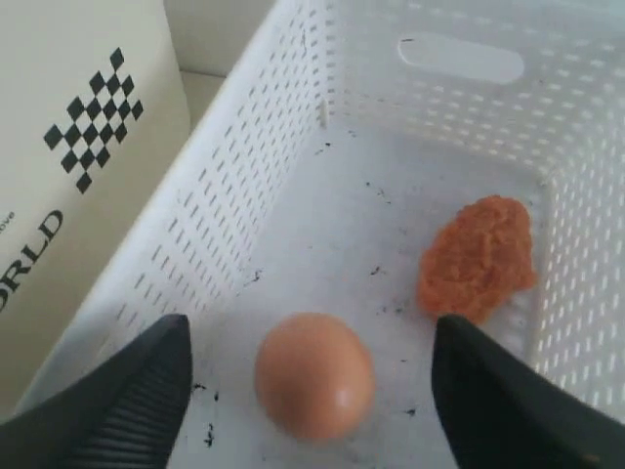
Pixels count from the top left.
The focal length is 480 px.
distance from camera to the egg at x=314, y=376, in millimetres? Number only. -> 151
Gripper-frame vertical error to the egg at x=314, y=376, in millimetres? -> 26 down
